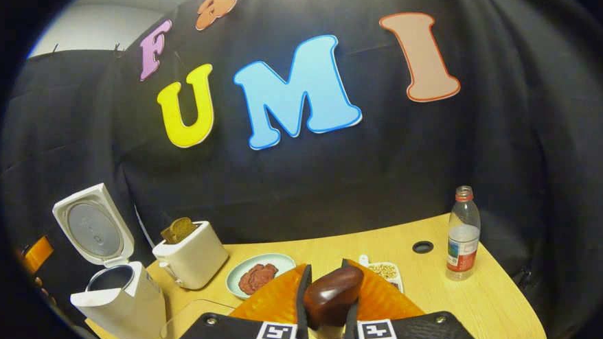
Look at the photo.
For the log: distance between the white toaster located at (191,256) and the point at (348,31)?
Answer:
~832 millimeters
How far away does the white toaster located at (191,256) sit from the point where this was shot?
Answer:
~531 millimeters
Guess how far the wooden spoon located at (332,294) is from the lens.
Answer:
~87 millimeters
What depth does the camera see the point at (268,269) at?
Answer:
~539 millimeters
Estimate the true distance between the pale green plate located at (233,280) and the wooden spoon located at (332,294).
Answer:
~561 millimeters
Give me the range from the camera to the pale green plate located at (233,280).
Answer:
~523 millimeters
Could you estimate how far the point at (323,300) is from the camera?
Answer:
~84 millimeters
